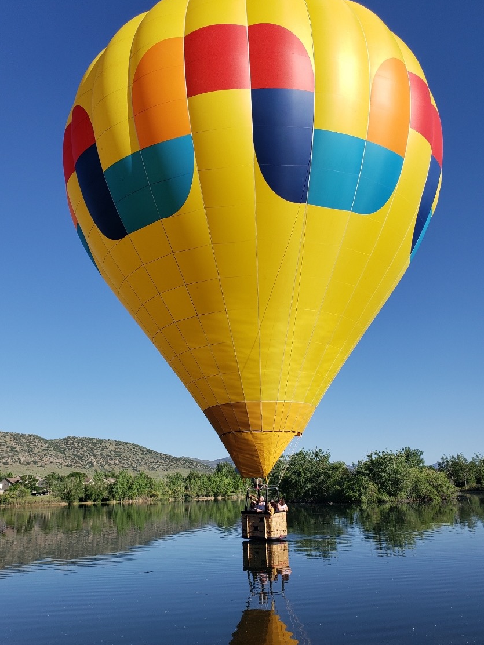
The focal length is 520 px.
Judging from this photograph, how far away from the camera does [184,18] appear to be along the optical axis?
1017cm

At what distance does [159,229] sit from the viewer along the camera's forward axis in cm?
988

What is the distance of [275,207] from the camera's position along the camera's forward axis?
9504 mm

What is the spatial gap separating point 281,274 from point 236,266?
0.88 m

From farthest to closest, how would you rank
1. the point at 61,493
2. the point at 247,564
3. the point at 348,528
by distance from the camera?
the point at 61,493 → the point at 348,528 → the point at 247,564

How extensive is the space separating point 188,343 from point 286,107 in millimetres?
4844

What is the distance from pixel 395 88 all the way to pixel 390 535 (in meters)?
13.4

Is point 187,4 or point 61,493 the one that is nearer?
point 187,4

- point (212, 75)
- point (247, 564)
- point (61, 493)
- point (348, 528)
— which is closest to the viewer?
point (212, 75)

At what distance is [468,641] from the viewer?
6.27 metres

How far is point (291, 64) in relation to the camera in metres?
9.49

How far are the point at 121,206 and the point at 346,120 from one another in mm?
4610

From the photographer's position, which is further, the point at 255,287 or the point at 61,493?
the point at 61,493

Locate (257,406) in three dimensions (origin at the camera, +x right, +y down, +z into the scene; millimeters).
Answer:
(301, 1681, 10312)

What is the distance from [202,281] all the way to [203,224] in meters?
1.07

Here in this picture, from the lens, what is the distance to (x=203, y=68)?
31.1 feet

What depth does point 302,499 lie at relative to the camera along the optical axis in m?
42.0

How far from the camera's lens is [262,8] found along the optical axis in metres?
9.87

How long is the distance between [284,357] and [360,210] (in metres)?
3.22

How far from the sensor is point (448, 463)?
233 ft

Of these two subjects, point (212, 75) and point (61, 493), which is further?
point (61, 493)

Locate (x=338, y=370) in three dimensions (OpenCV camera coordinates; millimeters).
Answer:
(2105, 1042, 11301)

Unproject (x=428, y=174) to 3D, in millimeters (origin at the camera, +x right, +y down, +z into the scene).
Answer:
(4086, -3234, 11332)
